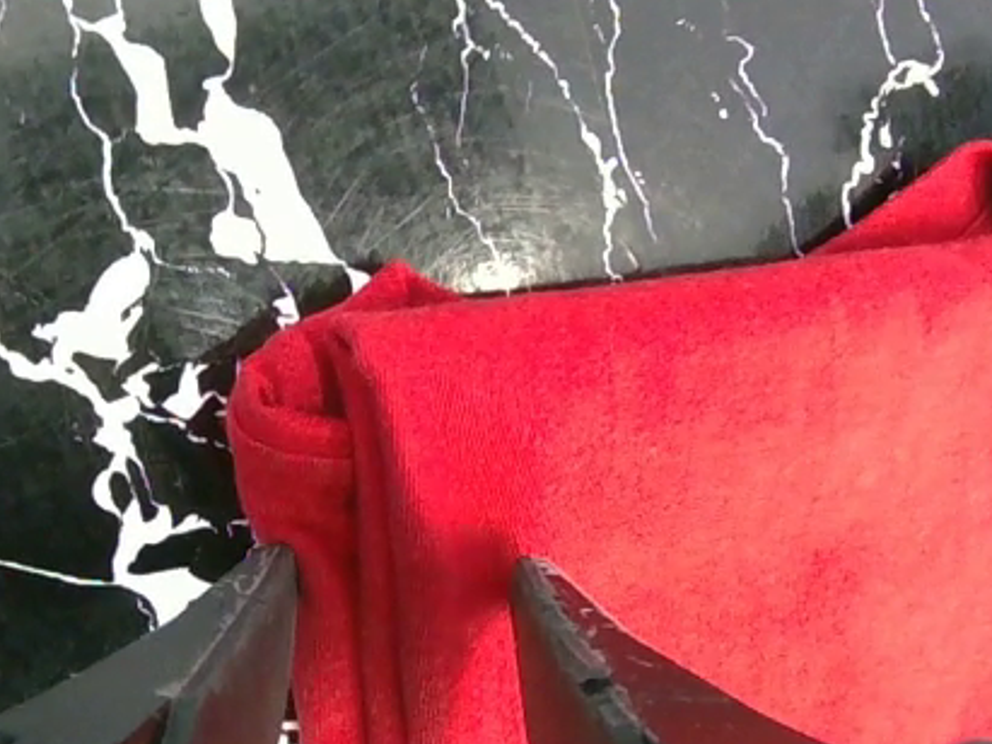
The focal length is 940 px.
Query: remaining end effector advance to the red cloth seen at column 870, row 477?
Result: 1.3in
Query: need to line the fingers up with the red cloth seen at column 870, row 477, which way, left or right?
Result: right
